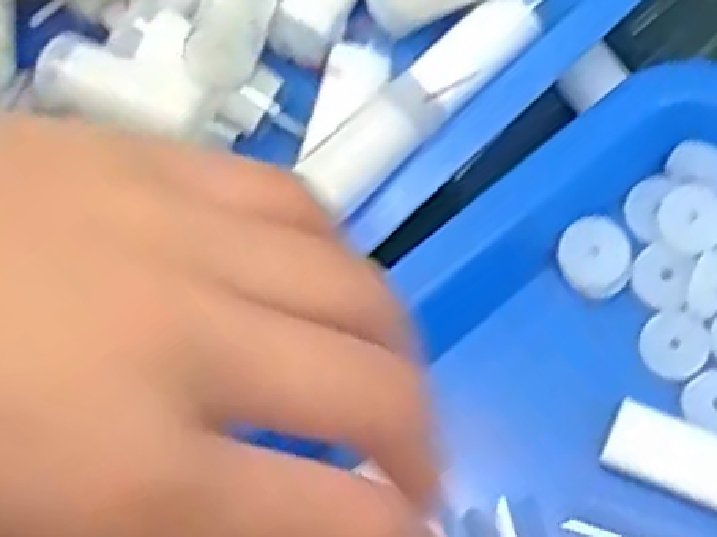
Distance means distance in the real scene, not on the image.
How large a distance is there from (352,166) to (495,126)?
4.4cm

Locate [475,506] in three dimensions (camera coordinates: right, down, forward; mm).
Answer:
(35, 69, 314)

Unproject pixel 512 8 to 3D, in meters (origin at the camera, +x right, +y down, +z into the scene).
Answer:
(0.048, -0.079, 0.337)

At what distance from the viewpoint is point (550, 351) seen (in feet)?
1.087

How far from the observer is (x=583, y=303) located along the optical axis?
0.336 metres

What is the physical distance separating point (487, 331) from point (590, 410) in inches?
1.56

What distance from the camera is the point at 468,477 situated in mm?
317

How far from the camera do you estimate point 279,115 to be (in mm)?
342

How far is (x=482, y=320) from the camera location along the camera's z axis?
0.337m

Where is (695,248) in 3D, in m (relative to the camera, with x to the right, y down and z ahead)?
(0.104, -0.006, 0.327)

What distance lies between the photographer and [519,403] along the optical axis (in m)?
0.325

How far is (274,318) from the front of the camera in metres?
0.172

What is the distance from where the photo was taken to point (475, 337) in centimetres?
33.5

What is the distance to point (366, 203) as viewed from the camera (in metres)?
0.316
